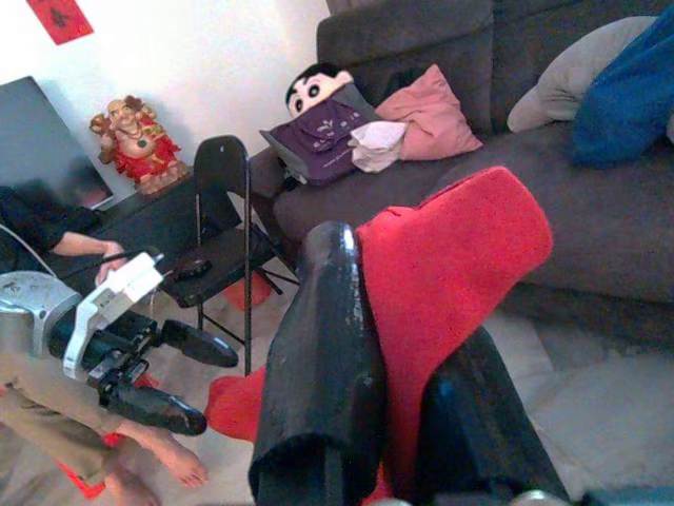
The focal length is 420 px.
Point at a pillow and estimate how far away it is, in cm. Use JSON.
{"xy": [438, 132], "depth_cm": 96.5}
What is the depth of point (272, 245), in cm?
109.3
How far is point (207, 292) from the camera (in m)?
0.996
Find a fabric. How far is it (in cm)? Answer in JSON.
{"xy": [375, 141], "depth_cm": 102.2}
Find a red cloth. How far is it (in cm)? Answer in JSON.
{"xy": [443, 260], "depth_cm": 6.3}
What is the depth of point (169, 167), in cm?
153.9
